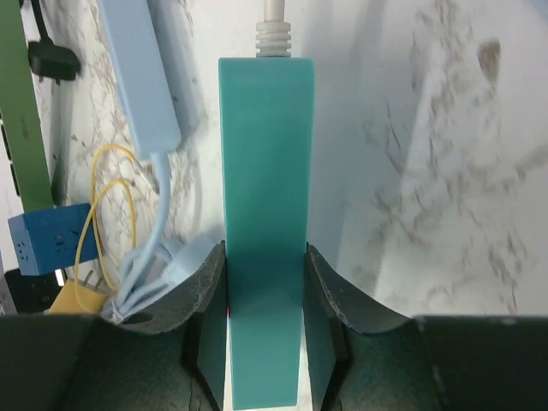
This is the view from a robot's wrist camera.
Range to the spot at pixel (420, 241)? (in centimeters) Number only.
14.8

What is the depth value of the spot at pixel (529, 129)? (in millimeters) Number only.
118

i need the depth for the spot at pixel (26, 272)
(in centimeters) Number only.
32.0

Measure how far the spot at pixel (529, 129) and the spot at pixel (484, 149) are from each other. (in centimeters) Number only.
1.5

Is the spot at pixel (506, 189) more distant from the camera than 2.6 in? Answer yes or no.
Yes.

